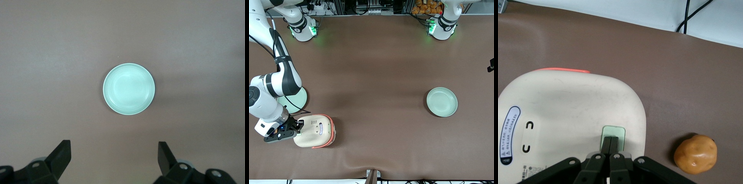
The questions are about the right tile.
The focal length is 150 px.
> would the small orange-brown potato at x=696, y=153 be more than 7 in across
No.
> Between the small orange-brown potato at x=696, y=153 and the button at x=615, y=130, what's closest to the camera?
button
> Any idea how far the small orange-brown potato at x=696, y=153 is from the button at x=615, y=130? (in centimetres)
22
